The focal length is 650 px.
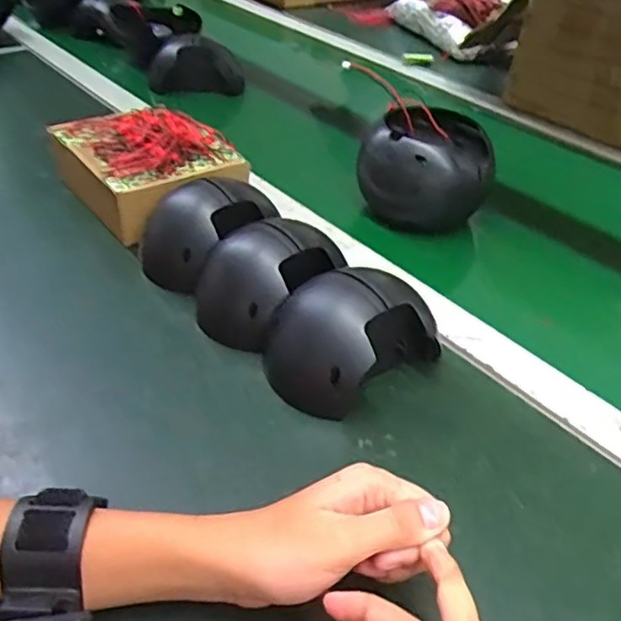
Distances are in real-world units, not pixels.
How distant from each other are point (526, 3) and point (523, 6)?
1.3cm

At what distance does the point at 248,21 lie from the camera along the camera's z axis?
1175mm

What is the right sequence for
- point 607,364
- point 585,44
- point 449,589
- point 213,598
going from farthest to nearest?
point 607,364, point 585,44, point 213,598, point 449,589

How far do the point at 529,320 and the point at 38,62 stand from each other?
2.515 feet

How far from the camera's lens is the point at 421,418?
434 millimetres

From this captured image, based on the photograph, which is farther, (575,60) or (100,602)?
(575,60)

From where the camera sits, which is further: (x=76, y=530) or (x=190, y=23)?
(x=190, y=23)

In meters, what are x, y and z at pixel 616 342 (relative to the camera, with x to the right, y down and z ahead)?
(0.431, 0.046, 0.913)

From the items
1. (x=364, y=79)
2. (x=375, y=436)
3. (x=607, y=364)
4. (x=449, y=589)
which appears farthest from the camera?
(x=364, y=79)

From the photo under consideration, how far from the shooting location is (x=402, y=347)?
45.2cm

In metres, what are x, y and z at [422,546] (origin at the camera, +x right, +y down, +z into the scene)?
(0.051, 0.107, 0.293)

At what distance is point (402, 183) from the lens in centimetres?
60.8

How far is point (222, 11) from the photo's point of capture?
1173mm

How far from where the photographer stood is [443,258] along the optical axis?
681 mm

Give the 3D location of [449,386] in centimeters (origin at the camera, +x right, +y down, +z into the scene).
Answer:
(9.9, 5.4, 46.1)

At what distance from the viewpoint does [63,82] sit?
84.7cm

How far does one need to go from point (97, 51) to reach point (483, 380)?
2.622 ft

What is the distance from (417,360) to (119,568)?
0.25 meters

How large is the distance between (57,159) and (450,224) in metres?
0.40

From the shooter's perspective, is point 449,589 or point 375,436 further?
point 375,436

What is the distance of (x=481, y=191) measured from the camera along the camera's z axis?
0.61 metres

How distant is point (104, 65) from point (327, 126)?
35.0 centimetres

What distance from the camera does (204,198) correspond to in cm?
53.2
